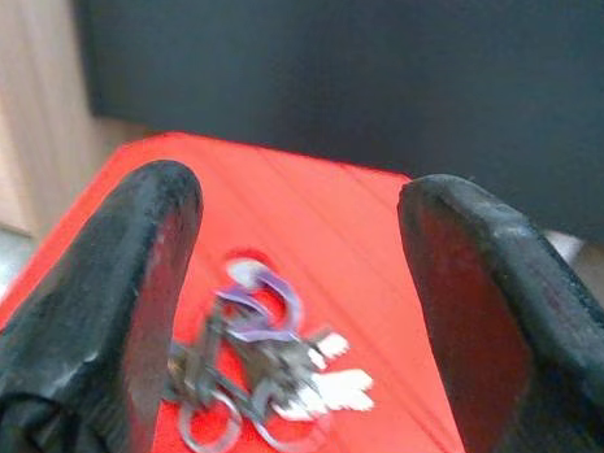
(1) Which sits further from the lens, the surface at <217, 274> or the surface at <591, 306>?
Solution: The surface at <217, 274>.
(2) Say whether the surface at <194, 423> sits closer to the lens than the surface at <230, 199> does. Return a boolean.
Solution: True
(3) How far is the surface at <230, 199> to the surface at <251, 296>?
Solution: 96 millimetres.
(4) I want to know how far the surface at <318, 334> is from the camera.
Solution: 295 millimetres.
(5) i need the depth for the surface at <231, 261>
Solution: 335 millimetres.
